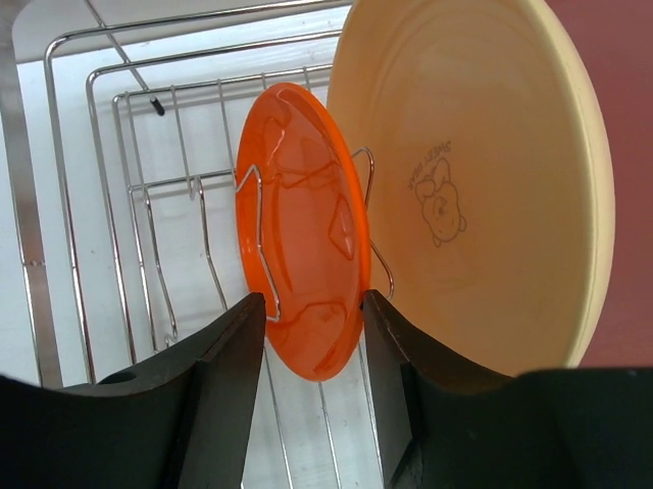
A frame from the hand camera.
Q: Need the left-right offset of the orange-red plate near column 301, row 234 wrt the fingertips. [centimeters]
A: left: 0.9
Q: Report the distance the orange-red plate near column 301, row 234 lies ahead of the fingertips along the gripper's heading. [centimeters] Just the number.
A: 6.6
